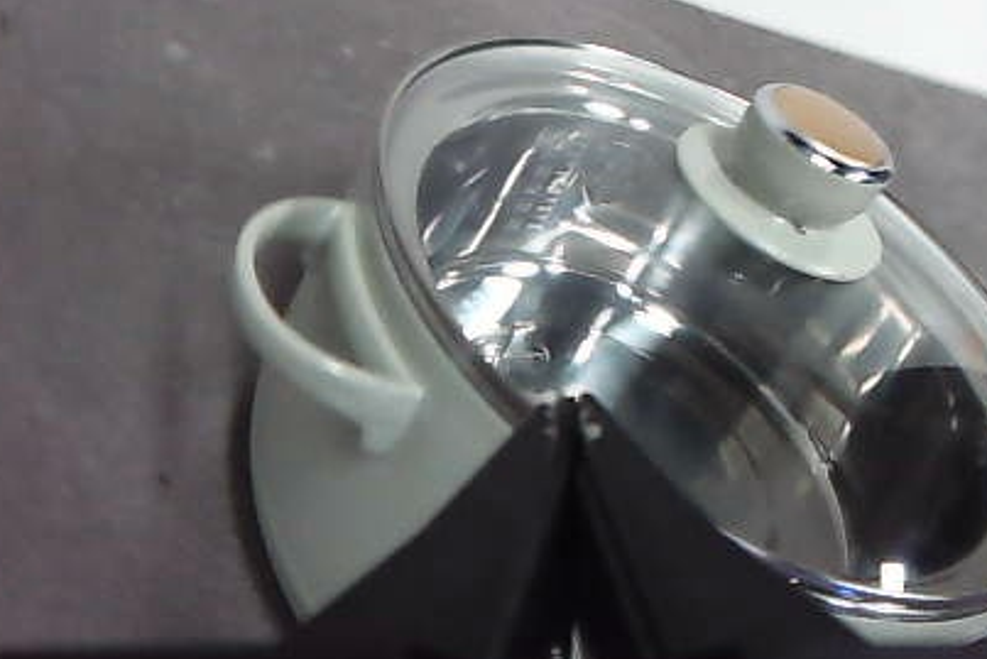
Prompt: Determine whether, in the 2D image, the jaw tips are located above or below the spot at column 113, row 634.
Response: above

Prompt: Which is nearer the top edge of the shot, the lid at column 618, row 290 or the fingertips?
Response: the lid at column 618, row 290

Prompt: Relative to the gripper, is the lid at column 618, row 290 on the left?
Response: no

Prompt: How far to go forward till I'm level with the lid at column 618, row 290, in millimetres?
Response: about 304 millimetres

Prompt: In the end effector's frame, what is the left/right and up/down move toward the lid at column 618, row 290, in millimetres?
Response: right: 20 millimetres; down: 121 millimetres

